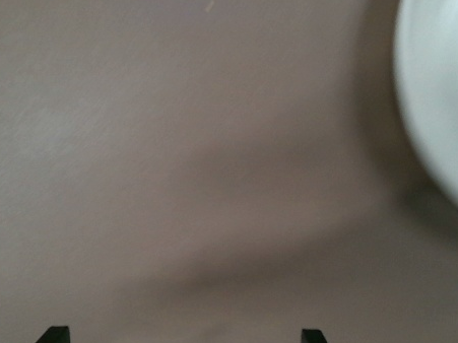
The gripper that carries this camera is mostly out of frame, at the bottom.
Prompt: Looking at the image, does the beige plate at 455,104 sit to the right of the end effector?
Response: yes

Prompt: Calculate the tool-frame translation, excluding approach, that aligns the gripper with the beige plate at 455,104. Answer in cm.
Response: The in-plane displacement from the gripper axis to the beige plate at 455,104 amounts to 13.4 cm to the right and 10.2 cm up.

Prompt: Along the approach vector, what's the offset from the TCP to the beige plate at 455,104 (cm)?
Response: The axial distance from the jaws to the beige plate at 455,104 is 4.6 cm.

